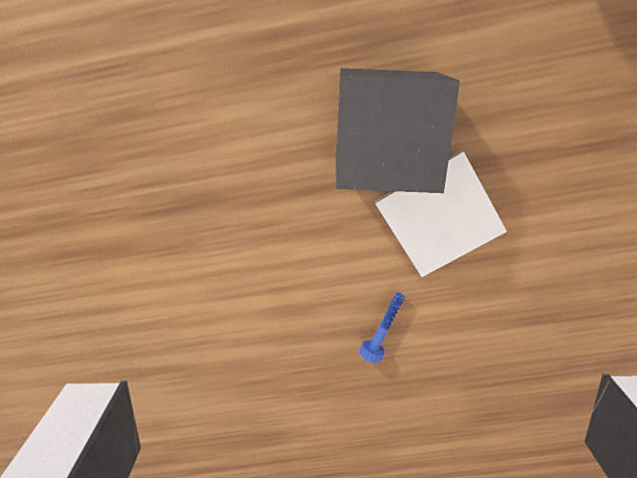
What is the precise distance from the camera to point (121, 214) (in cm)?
26.8

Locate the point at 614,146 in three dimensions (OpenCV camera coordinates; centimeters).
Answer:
(15.0, -4.7, 24.5)

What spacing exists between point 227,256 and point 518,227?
6.37 inches

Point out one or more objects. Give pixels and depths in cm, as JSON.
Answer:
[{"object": "cube", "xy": [394, 129], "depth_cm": 19.9}, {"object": "bolt", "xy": [374, 346], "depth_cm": 28.5}, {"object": "tile", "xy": [443, 218], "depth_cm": 25.8}]

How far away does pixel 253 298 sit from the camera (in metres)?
0.286

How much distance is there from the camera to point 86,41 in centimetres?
23.3

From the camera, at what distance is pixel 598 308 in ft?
0.924

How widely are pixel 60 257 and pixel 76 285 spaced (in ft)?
0.062

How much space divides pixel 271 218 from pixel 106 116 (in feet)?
0.325

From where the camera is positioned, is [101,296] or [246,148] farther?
[101,296]

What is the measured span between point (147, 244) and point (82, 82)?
3.55 inches

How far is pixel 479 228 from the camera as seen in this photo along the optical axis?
26.0cm

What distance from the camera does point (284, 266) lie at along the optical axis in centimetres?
27.7

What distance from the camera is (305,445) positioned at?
330 millimetres

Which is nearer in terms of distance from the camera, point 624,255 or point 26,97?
point 26,97

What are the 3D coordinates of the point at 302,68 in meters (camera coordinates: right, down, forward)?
(-0.008, -0.083, 0.235)

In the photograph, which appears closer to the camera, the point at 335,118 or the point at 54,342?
the point at 335,118

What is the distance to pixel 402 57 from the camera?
0.760ft
